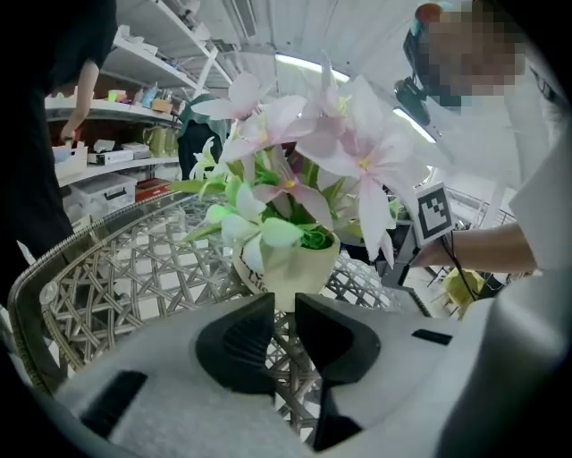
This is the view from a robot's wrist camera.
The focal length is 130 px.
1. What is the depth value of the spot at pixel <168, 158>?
101.8 centimetres
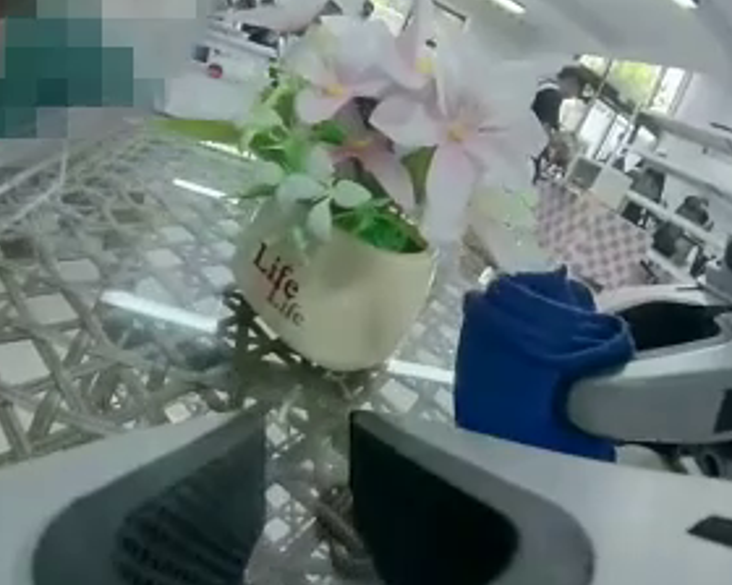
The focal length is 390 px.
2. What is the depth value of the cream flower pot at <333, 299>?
23.0 centimetres
